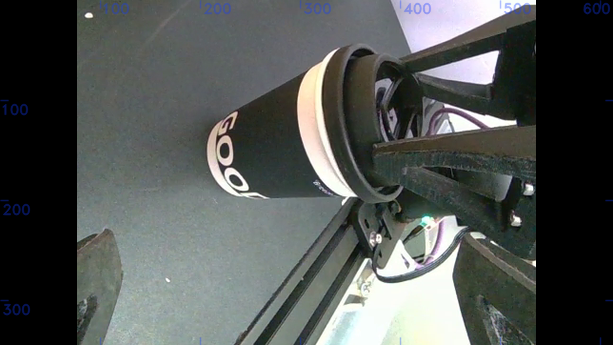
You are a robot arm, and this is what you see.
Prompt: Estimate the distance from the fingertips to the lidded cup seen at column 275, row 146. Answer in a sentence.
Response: Measured at the fingertips, my distance to the lidded cup seen at column 275, row 146 is 11 centimeters.

